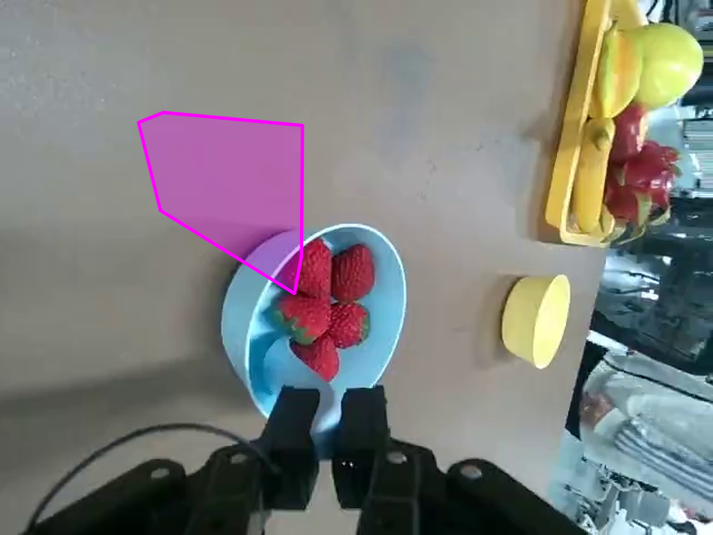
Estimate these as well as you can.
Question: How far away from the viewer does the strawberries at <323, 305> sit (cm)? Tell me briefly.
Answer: About 24.6 cm.

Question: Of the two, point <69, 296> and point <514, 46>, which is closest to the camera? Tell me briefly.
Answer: Should be point <69, 296>.

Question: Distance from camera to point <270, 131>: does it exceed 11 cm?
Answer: Yes

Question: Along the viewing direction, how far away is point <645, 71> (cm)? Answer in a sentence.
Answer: It's roughly 54.4 cm from the lens.

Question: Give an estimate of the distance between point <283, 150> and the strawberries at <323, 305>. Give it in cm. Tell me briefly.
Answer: Just about 9.2 cm.

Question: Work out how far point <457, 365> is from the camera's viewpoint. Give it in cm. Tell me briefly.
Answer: 46.6 cm or so.

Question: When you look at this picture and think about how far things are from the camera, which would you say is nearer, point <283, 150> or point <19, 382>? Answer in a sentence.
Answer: Point <19, 382> is the nearer one.

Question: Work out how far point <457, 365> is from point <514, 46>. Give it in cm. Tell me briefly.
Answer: About 32.9 cm apart.

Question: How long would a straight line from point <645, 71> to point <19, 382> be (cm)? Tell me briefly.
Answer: Just about 69.3 cm.

